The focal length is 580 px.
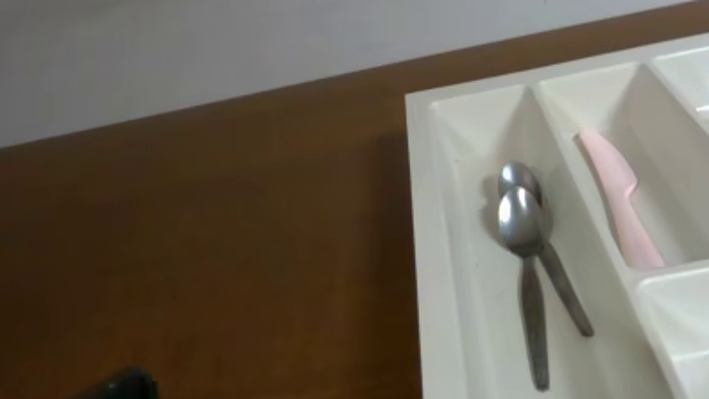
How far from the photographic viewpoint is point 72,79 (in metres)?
0.648

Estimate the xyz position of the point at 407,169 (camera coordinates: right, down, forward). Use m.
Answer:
(0.042, -0.023, 0.448)

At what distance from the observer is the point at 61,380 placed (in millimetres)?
370

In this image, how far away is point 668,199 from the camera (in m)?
0.337

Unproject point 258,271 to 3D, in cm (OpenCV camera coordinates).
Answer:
(-6.1, 4.7, 40.0)

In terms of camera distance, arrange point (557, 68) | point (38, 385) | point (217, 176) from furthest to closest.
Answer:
1. point (217, 176)
2. point (557, 68)
3. point (38, 385)

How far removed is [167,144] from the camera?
1.963 feet

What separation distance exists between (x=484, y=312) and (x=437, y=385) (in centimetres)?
9.9

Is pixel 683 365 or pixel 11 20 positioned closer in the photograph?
pixel 683 365

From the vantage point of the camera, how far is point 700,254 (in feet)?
0.973

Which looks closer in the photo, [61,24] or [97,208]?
[97,208]

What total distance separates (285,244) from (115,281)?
0.405ft

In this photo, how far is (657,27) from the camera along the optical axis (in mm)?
527

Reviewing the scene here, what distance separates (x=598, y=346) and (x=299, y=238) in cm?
21.8

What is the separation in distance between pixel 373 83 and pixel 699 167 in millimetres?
345

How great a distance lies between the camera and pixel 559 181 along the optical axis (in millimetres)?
336

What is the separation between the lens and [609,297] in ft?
0.838

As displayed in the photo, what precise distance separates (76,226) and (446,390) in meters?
0.396

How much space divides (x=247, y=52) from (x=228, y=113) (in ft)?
0.217

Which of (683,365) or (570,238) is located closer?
(683,365)

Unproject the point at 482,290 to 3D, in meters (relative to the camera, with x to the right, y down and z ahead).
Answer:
(0.074, 0.052, 0.327)

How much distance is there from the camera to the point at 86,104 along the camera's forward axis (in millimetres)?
663

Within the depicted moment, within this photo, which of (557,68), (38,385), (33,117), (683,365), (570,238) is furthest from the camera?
(33,117)
